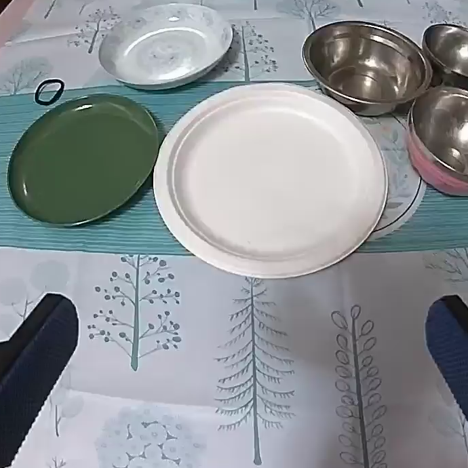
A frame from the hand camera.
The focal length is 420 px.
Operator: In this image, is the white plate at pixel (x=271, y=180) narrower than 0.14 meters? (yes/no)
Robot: No.
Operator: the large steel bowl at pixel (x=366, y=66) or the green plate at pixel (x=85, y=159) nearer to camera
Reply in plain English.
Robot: Measured from the camera, the closer of the large steel bowl at pixel (x=366, y=66) and the green plate at pixel (x=85, y=159) is the green plate.
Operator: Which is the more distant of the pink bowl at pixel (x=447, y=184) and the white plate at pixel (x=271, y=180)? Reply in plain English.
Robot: Out of the pink bowl at pixel (x=447, y=184) and the white plate at pixel (x=271, y=180), the one further from the camera is the white plate.
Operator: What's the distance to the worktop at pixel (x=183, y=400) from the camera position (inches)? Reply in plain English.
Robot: The camera sees the worktop at pixel (x=183, y=400) at a depth of 11.6 inches.
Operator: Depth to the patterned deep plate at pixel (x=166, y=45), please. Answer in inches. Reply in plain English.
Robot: Looking through the camera, the patterned deep plate at pixel (x=166, y=45) is about 21.3 inches away.
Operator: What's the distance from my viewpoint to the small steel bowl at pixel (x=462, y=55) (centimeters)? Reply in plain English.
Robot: Looking through the camera, the small steel bowl at pixel (x=462, y=55) is about 47.1 centimeters away.
